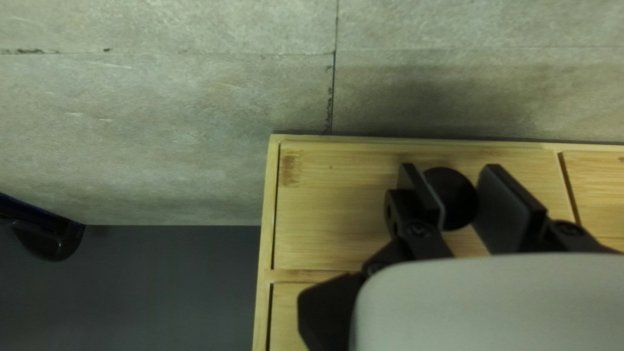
**Question:** Hey, which is nearer the camera, the spot at (57,309) or the spot at (597,172)?
[a] the spot at (57,309)
[b] the spot at (597,172)
**Answer:** b

**Question:** How far into the scene is the spot at (550,105), counting from the camera?
[a] 6 centimetres
[b] 10 centimetres
[c] 18 centimetres
**Answer:** c

**Question:** Quick one: the spot at (499,305) or the spot at (126,164), which is farther out from the camera?
[a] the spot at (126,164)
[b] the spot at (499,305)
**Answer:** a

